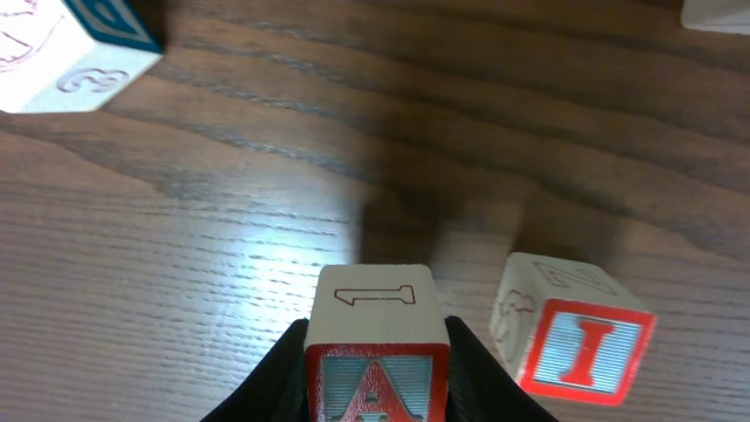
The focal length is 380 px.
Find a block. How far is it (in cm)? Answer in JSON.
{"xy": [571, 324], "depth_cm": 9.8}
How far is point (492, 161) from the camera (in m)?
0.117
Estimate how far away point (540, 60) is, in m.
0.108
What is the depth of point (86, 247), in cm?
13.2
